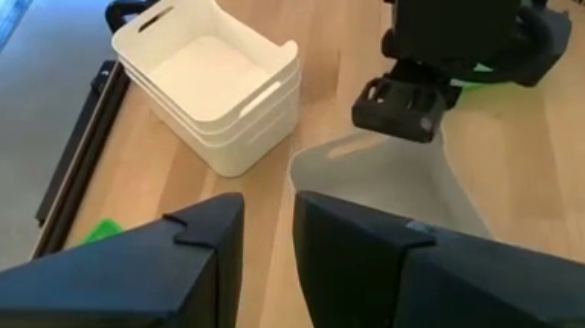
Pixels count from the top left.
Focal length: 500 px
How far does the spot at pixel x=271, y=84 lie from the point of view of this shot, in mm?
518 millimetres
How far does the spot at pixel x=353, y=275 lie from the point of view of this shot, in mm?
72 millimetres
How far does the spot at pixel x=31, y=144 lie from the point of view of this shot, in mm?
1821 millimetres
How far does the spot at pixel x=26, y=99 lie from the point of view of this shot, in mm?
1962 millimetres
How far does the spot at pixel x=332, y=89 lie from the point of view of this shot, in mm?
664 millimetres
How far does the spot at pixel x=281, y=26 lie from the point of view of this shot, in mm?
743 millimetres
